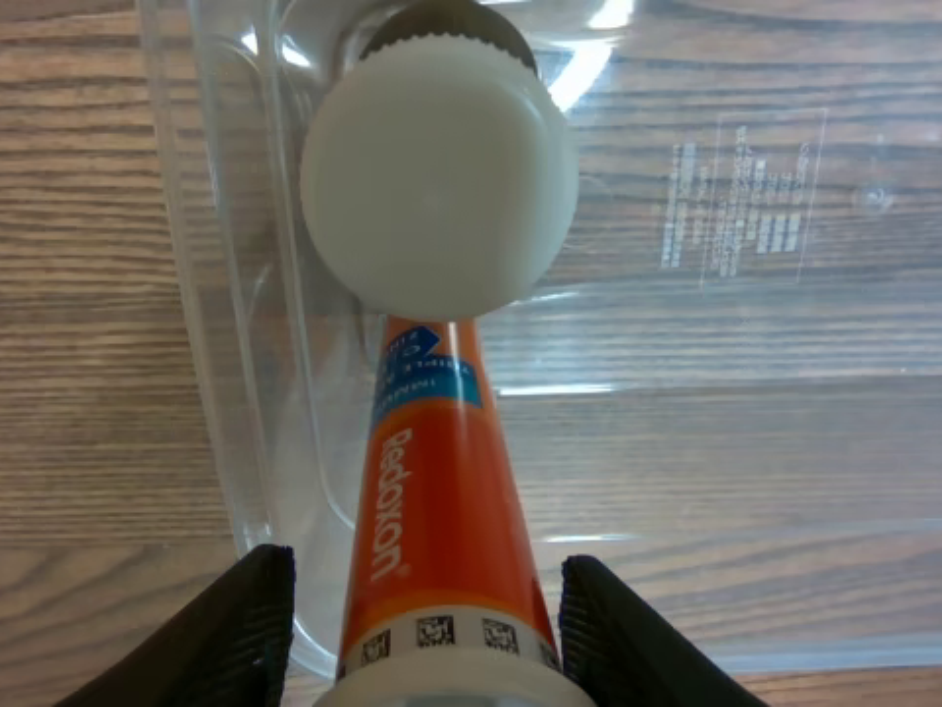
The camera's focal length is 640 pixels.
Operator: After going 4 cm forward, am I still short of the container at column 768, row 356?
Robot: Yes.
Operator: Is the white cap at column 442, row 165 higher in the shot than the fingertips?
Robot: Yes.
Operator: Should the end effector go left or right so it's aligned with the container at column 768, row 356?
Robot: Right.
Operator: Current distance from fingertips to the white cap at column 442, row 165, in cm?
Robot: 6.2 cm.
